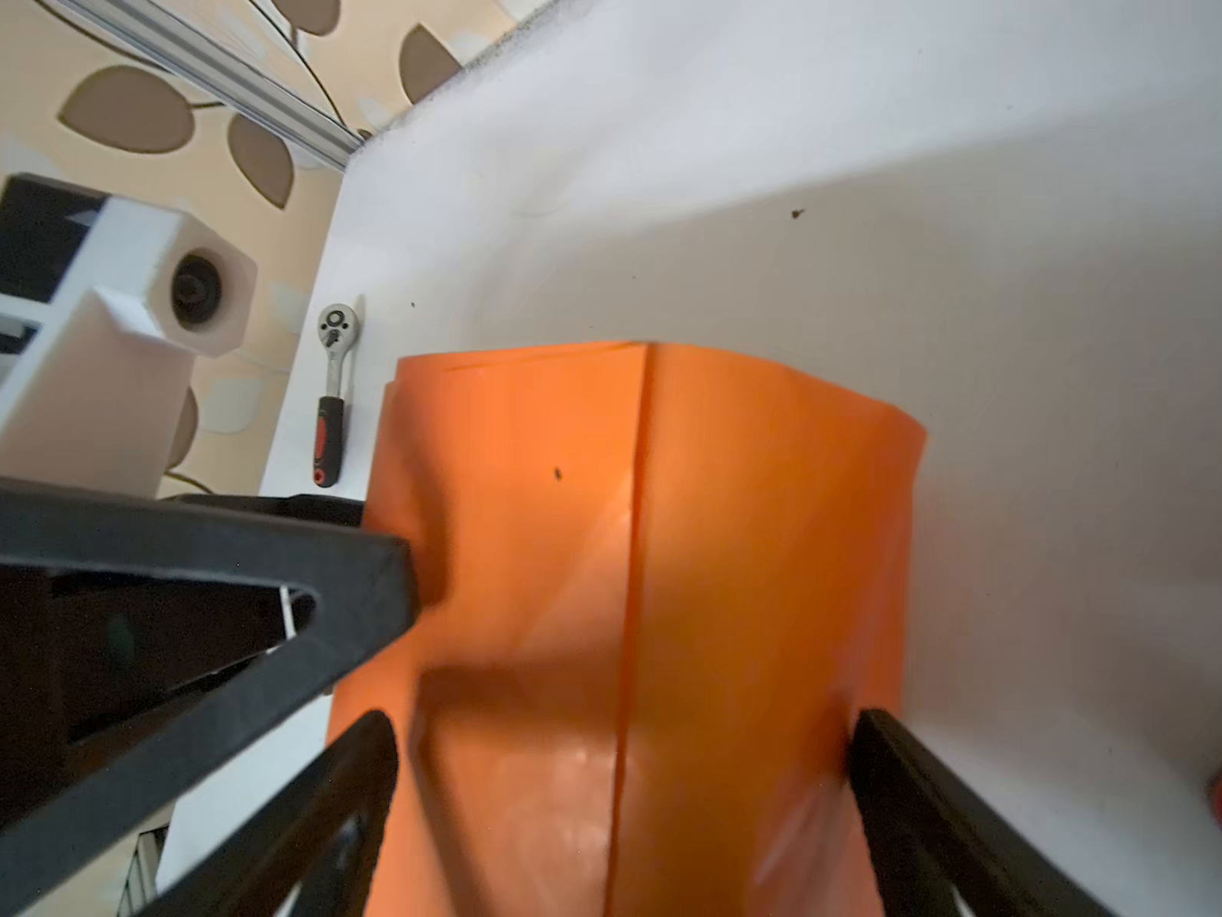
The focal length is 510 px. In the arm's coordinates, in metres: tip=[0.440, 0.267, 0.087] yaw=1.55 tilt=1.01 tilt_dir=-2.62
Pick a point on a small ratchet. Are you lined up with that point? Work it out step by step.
Small ratchet: at (339, 326)
Going straight down, the gripper lands at: (618, 739)
Error right in the image ≈ -0.344 m
Error up in the image ≈ 0.248 m
Image right, in the arm's axes = (cos(yaw), sin(yaw)) = (cos(1.55), sin(1.55)) = (0.021, 1.000)
Image up, in the arm's axes = (-sin(yaw), cos(yaw)) = (-1.000, 0.021)
Move = error right × image right + error up × image up = -0.344 × (0.021, 1.000) + 0.248 × (-1.000, 0.021) = (-0.255, -0.339) m
Goal = tip + move = (0.440, 0.267) + (-0.255, -0.339) = (0.185, -0.072) m
Distance to move = √((-0.255)² + (-0.339)²) = 0.424 m
Lined up (within 0.02 m)? 0.424 ≥ 0.02, so no
